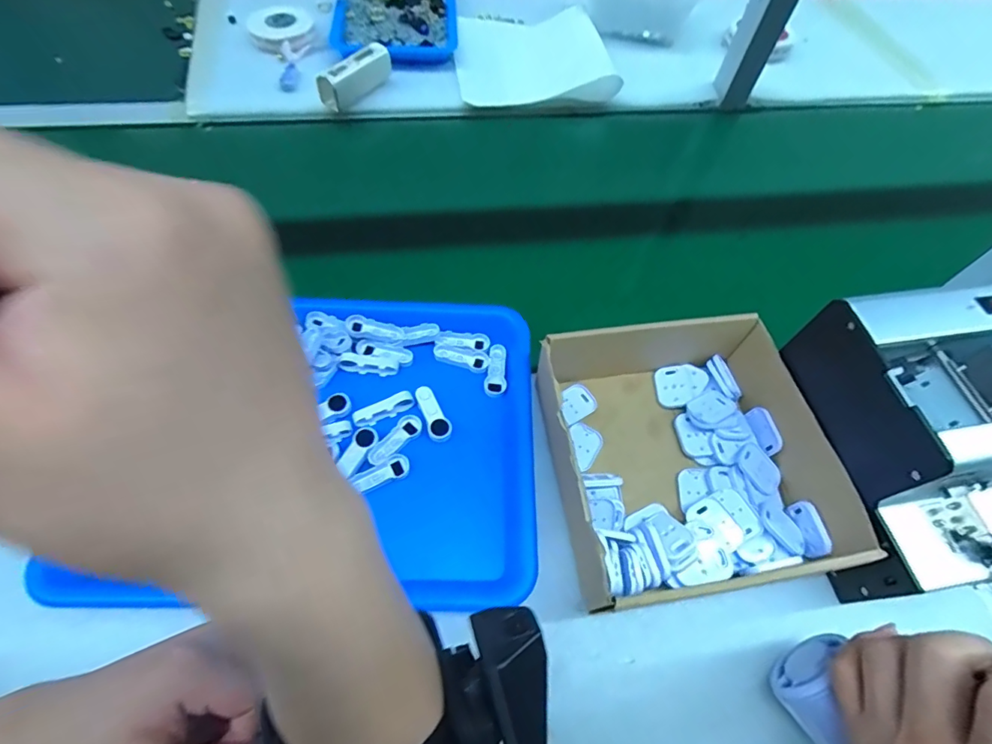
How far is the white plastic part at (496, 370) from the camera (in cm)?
43.2
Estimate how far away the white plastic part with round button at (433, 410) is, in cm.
40.4
